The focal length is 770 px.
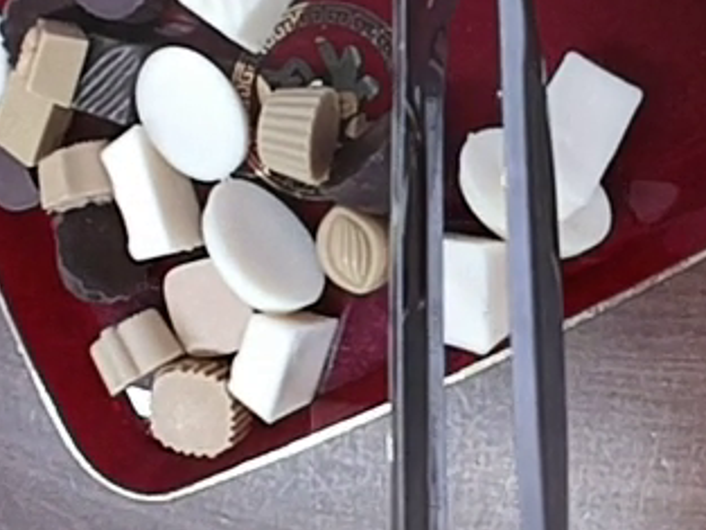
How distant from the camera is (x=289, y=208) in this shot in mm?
210

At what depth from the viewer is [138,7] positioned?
20.2 centimetres

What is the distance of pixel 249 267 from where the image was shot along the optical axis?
198 millimetres

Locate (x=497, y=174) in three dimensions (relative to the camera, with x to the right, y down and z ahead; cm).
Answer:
(3.4, -2.1, 17.8)

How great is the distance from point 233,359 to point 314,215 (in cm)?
4.8

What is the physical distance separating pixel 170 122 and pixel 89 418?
9.8cm

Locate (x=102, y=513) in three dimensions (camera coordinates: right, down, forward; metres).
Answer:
(-0.090, 0.088, 0.254)

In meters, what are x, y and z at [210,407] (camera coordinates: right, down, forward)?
(-0.040, 0.039, 0.209)

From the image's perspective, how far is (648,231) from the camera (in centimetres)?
18.7

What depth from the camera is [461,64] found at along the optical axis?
0.640ft

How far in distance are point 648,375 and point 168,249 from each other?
13.4cm

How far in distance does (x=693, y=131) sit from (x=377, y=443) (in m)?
0.123

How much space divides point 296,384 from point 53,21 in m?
0.126

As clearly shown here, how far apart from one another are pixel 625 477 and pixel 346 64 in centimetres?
13.8

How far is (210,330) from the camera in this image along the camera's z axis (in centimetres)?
21.4

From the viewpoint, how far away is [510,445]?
211mm

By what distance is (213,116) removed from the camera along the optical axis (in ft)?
0.656

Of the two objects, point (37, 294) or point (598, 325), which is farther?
point (37, 294)

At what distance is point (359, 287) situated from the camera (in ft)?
0.642

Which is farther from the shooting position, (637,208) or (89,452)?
(89,452)

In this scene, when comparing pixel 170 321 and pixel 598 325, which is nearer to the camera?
pixel 598 325
